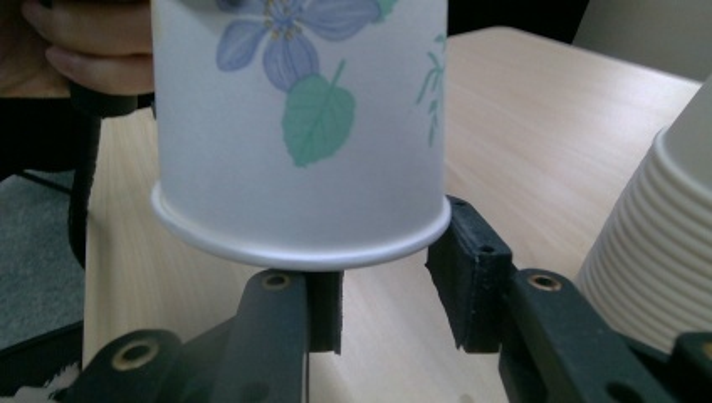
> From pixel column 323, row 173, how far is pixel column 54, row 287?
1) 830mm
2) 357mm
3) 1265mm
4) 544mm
3
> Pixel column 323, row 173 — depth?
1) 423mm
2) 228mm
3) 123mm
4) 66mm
4
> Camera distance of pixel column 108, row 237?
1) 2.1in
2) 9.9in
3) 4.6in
2
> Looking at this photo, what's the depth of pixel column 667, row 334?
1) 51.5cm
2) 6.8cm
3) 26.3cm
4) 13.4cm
4
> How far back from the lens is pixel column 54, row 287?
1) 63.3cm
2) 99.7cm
2
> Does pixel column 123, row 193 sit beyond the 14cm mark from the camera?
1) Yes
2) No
1
